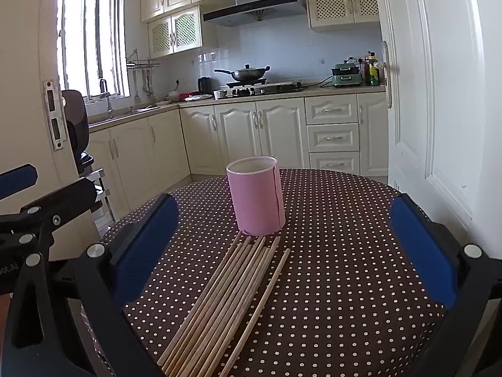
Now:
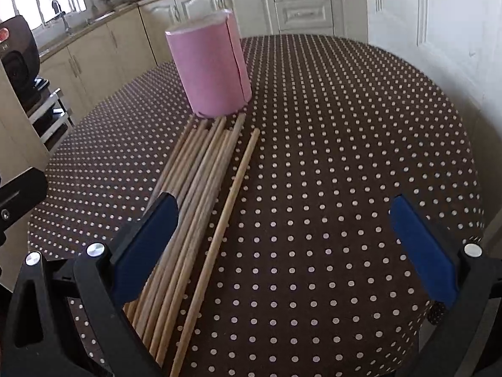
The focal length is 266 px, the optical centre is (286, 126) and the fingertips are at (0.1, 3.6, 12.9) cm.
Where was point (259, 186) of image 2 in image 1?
[286, 291]
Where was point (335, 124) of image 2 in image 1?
[351, 251]
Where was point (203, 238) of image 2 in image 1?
[242, 321]
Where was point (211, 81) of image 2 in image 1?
[256, 209]
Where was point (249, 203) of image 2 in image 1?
[278, 303]
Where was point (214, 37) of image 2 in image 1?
[263, 179]
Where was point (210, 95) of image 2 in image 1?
[255, 219]
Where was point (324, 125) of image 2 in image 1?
[346, 253]
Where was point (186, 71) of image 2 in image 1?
[238, 200]
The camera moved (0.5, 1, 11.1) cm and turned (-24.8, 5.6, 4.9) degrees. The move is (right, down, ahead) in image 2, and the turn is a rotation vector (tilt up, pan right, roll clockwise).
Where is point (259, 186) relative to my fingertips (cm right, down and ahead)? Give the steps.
In image 1: (286, 291)
Lens distortion: too large to triangulate
Estimated depth ≈ 23.1 cm
Right of the camera = (x - centre x) · depth / focal length = (259 - 286) · 23.1 / 266 = -2.3 cm
Down from the camera = (y - centre y) · depth / focal length = (186 - 126) · 23.1 / 266 = 5.2 cm
From the fingertips = (right, down, depth) - fingertips = (-2.3, 5.2, 23.1) - (0.1, 3.6, 12.9) = (-2.4, 1.6, 10.2) cm
Between the fingers? no
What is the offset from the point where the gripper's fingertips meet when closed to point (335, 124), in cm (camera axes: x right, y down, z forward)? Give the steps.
In image 1: (351, 251)
Lens distortion: too large to triangulate
Estimated depth ≈ 28.3 cm
Right of the camera = (x - centre x) · depth / focal length = (335 - 286) · 28.3 / 266 = 5.2 cm
Down from the camera = (y - centre y) · depth / focal length = (124 - 126) · 28.3 / 266 = -0.2 cm
From the fingertips = (right, down, depth) - fingertips = (5.2, -0.2, 28.3) - (0.1, 3.6, 12.9) = (5.1, -3.8, 15.4) cm
Between the fingers? no
